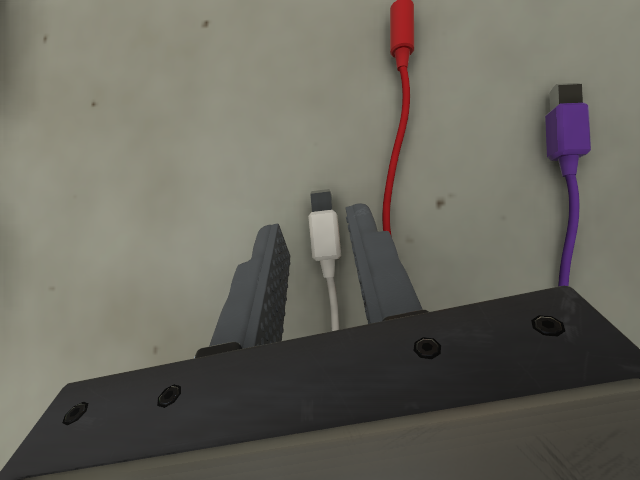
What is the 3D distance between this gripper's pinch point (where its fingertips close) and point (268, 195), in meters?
0.061

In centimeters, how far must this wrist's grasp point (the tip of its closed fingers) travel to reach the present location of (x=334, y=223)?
2.9

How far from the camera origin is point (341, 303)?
188 millimetres

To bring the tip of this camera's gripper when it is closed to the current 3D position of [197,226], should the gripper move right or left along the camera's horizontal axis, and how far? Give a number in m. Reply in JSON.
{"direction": "left", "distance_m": 0.077}

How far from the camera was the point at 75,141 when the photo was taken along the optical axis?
0.718 feet

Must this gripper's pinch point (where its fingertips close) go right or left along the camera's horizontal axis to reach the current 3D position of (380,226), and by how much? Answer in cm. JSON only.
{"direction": "right", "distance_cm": 3.8}

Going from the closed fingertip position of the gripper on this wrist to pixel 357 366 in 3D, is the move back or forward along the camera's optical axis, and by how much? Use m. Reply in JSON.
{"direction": "back", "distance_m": 0.095}

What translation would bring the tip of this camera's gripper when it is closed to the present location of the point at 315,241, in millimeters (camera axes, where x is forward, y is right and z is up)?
(26, -1, -4)

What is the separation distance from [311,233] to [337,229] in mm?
15

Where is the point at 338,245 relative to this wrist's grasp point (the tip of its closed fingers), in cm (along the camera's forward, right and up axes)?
(2.6, 1.2, -0.7)

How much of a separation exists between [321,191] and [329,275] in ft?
0.160

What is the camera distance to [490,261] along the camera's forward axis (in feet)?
0.591

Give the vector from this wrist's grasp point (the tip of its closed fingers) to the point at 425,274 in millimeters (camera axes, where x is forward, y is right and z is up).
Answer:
(31, 63, -24)

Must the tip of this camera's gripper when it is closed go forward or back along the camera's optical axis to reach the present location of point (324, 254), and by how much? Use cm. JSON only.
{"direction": "forward", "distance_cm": 2.5}

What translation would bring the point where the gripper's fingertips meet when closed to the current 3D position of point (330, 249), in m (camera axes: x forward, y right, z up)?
(0.025, 0.007, -0.009)

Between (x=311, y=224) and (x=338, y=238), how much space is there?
0.68 inches

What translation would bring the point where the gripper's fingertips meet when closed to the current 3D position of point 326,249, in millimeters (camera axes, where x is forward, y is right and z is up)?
(25, 5, -9)

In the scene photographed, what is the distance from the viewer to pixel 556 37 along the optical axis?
0.608 ft

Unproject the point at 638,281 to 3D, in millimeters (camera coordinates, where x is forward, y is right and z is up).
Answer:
(170, 171, -22)

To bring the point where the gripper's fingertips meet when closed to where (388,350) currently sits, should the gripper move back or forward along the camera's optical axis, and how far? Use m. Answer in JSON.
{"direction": "back", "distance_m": 0.094}
